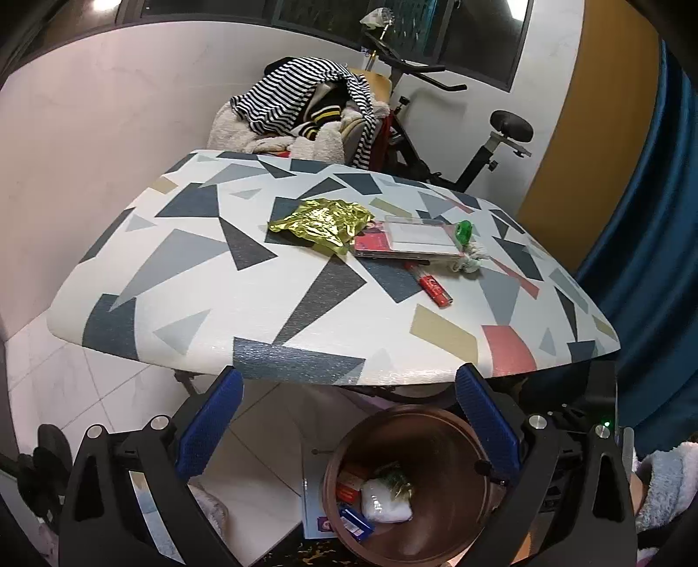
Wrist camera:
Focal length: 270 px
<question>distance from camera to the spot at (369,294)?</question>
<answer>30.4 cm.</answer>
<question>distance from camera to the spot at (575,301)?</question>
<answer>41.7 cm.</answer>
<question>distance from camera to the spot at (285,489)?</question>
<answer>49.3 cm.</answer>
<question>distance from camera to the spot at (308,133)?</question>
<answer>78.9 cm.</answer>
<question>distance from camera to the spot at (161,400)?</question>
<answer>56.3 cm.</answer>
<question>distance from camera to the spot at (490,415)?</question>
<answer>7.7 cm.</answer>
